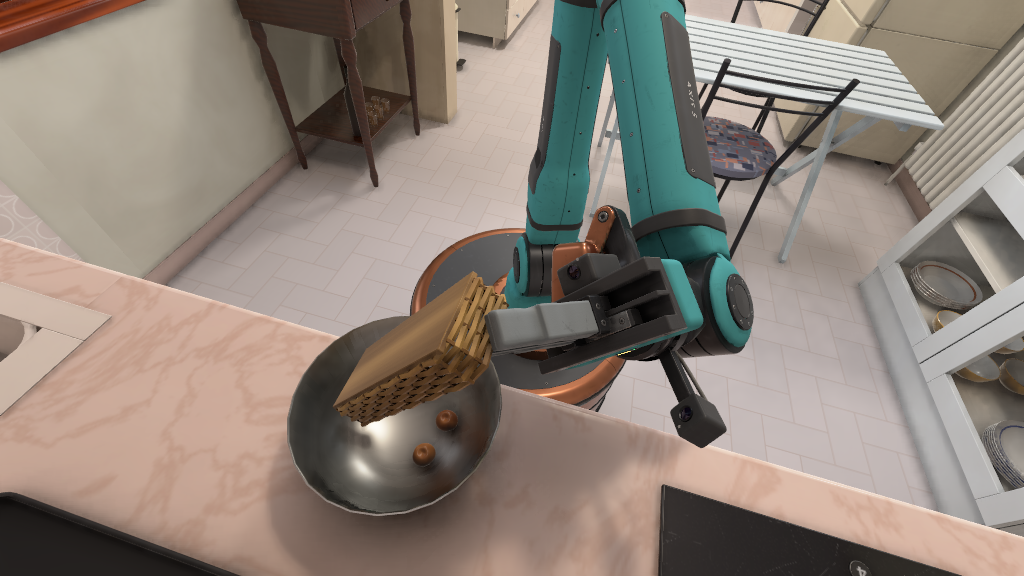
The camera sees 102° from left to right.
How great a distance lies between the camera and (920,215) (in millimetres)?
2216

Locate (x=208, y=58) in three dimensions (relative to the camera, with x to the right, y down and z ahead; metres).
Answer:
(-1.098, -0.830, 1.506)

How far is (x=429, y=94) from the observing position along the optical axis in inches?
91.92

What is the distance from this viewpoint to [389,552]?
0.333 meters

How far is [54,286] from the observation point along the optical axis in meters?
0.465

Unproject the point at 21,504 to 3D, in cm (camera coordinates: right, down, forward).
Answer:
(-38.8, 17.1, 32.9)

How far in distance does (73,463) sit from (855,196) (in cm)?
308.9

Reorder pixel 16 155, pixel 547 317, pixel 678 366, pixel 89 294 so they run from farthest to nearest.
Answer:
pixel 16 155 > pixel 89 294 > pixel 678 366 > pixel 547 317

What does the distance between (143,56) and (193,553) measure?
1.622m

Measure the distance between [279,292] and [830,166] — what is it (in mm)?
3039

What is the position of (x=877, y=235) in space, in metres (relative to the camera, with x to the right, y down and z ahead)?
(1.856, -0.267, 2.115)

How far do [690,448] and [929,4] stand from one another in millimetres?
2802

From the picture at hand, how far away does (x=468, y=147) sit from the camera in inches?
90.96

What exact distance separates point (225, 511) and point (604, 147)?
8.005 ft

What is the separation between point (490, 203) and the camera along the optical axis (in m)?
2.021

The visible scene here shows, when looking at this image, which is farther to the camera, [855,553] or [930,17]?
[930,17]

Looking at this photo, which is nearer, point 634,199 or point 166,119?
point 634,199

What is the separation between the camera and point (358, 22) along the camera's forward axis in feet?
4.995

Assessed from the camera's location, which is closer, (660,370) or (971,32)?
(660,370)

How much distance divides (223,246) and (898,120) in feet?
8.188

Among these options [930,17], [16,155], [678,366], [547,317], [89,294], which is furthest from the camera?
[930,17]

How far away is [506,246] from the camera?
121.9 cm

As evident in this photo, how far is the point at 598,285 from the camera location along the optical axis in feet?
0.884
